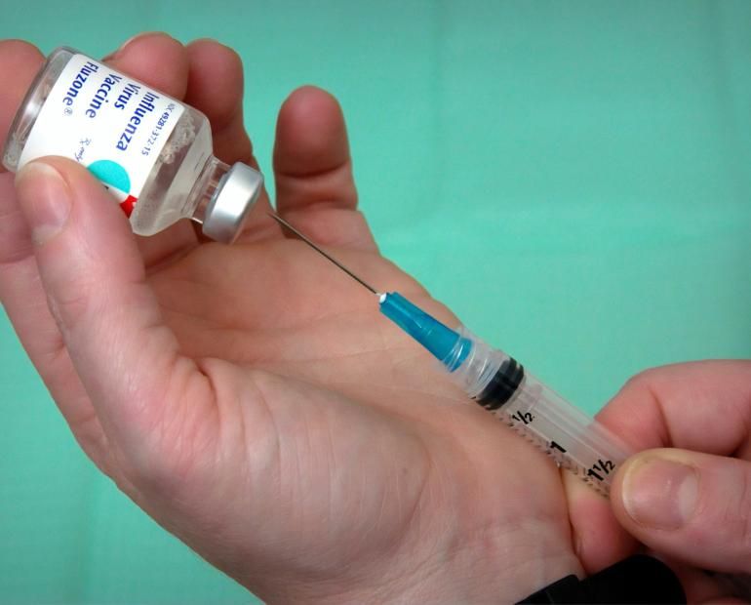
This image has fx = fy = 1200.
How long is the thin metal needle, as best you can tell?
2.6cm
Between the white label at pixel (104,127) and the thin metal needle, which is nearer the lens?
the white label
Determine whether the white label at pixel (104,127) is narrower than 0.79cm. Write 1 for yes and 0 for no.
0
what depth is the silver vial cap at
20.1cm
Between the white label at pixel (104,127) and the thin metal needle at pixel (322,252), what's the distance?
4.8cm
